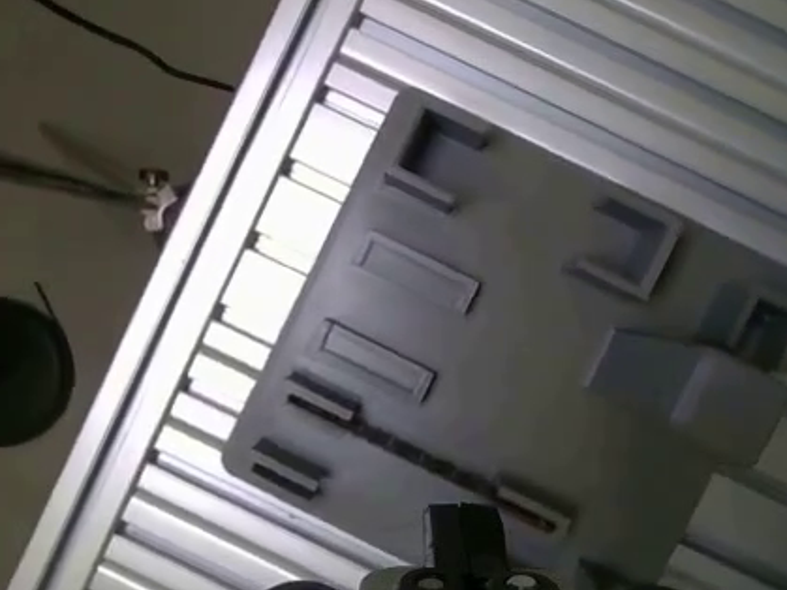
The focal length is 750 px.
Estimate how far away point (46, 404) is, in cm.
116.9
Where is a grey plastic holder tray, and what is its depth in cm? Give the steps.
Position in the image: (432, 372)
Opposite edges: (311, 275), (714, 470)
Span in the image = √((714 − 311)² + (470 − 275)²) = 448 px
Physical span ≈ 21.5 cm
Distance from the camera = focal length × physical span ÷ span in the image = 750 × 21.5 ÷ 448 = 36.0 cm
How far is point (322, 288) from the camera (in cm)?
35.4
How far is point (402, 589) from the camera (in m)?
0.118
